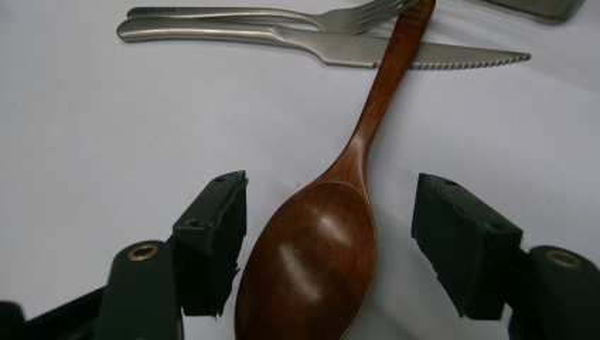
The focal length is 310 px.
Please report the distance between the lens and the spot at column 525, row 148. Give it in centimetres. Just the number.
12.1
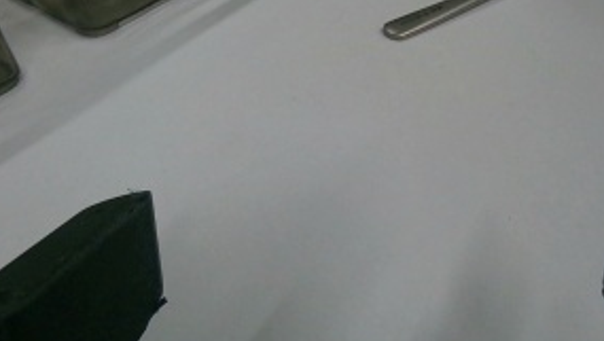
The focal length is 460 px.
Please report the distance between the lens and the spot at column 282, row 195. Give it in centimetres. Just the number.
15.7
